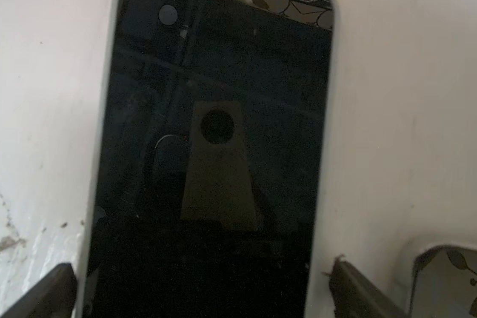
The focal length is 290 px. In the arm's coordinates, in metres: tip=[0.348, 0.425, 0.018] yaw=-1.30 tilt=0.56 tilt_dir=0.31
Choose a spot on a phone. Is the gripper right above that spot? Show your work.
Phone: at (190, 303)
Going straight down, the gripper lands at: (199, 280)
Offset right in the picture ≈ -0.003 m
Offset up in the picture ≈ -0.006 m
Picture right, in the arm's axes = (cos(yaw), sin(yaw)) = (cos(-1.30), sin(-1.30)) = (0.267, -0.964)
Picture up, in the arm's axes = (-sin(yaw), cos(yaw)) = (0.964, 0.267)
Move = offset right × picture right + offset up × picture up = -0.003 × (0.267, -0.964) + (-0.006) × (0.964, 0.267) = (-0.007, 0.001) m
New position = tip + move = (0.348, 0.425) + (-0.007, 0.001) = (0.341, 0.426) m
Length of the move = √((-0.007)² + 0.001²) = 0.007 m
Lined up (within 0.02 m)? 0.007 < 0.02, so yes
